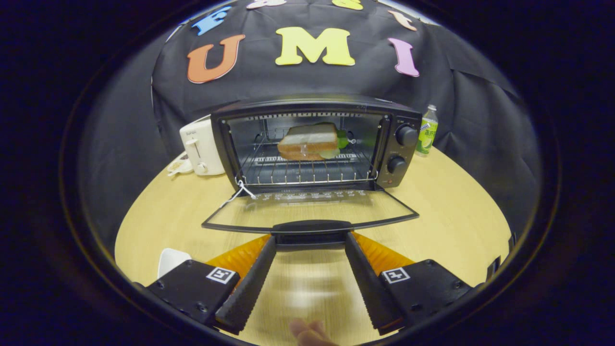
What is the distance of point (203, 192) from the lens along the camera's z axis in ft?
0.969

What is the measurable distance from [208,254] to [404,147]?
36.9 centimetres

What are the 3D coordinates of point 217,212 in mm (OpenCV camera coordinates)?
(-180, 81, 247)

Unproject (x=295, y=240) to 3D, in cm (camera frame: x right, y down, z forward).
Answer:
(-1.6, 7.4, 13.9)

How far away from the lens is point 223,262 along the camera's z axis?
0.080 m

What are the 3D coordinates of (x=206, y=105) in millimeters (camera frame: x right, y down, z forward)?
(-469, -360, 492)

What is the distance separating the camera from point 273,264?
0.560 ft

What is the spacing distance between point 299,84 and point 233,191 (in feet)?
1.683

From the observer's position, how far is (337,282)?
14.6 centimetres

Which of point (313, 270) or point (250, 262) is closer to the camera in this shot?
point (250, 262)

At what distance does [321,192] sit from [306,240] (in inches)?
6.58

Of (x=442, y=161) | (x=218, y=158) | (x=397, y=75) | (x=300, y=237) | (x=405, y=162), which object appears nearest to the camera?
(x=300, y=237)

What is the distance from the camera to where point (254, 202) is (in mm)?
282

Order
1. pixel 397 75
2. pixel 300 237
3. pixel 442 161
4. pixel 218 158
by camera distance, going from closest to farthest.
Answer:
pixel 300 237, pixel 218 158, pixel 442 161, pixel 397 75

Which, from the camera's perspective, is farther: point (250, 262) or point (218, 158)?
point (218, 158)

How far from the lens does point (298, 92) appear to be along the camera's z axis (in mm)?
527

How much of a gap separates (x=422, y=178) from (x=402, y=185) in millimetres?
79

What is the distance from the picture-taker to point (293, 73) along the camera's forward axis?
482 millimetres

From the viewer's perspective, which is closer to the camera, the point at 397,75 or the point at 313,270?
the point at 313,270

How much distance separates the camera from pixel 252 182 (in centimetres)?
27.4

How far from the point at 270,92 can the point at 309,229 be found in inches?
23.48

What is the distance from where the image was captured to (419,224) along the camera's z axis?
0.697 feet

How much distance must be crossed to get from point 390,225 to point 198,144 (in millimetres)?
431
